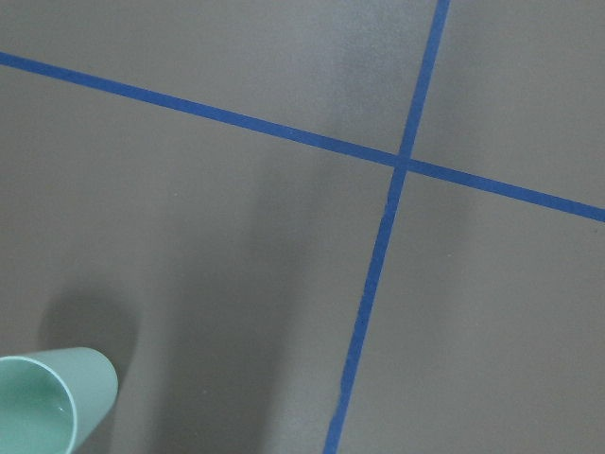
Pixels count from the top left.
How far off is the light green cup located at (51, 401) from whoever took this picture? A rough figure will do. Approximately 33 cm
